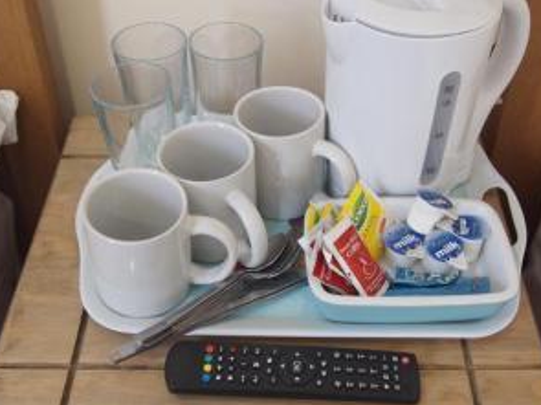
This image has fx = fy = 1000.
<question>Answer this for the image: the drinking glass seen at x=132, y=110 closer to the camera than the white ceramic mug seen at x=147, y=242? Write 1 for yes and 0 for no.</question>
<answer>0</answer>
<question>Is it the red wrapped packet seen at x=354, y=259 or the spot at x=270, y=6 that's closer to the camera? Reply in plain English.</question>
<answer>Of the red wrapped packet seen at x=354, y=259 and the spot at x=270, y=6, the camera is closer to the red wrapped packet seen at x=354, y=259.</answer>
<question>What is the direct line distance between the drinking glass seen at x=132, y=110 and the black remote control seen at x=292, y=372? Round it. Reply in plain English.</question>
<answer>Going straight from the drinking glass seen at x=132, y=110 to the black remote control seen at x=292, y=372 covers 0.27m.</answer>
